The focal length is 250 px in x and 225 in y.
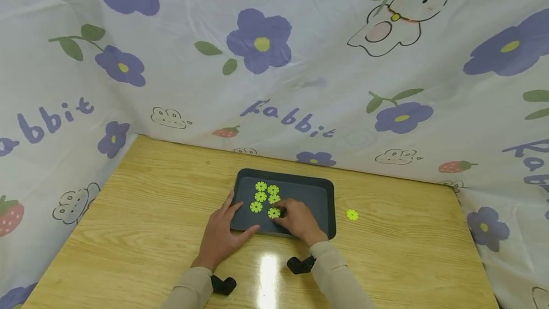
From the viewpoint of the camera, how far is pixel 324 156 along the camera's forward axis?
0.704 meters

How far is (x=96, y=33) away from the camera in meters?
0.441

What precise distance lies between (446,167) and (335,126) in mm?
346

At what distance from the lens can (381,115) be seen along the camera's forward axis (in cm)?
53.1

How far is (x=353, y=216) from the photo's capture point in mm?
670

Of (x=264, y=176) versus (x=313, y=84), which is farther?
(x=264, y=176)

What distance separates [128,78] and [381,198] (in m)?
0.731

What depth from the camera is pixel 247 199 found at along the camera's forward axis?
0.663 meters

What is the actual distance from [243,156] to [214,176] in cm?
10.8

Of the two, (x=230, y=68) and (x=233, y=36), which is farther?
(x=230, y=68)

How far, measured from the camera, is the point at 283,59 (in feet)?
1.357

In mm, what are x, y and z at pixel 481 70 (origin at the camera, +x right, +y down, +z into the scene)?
(347, -157, 406)

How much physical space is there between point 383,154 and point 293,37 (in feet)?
1.424

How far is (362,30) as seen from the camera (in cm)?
37.6

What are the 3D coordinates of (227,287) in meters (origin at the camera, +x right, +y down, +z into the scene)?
(-0.097, 0.303, 0.519)

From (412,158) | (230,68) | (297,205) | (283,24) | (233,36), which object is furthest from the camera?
(412,158)

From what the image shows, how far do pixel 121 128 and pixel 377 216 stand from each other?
0.758 meters

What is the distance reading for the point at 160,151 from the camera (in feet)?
2.408

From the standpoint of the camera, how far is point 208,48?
1.410ft

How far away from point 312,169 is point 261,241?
279 mm

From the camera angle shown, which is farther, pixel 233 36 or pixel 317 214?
pixel 317 214

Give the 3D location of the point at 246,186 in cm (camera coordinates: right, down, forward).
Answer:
(-7.7, 9.6, 68.1)

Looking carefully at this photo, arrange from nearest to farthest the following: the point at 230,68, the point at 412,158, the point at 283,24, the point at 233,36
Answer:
the point at 283,24 → the point at 233,36 → the point at 230,68 → the point at 412,158
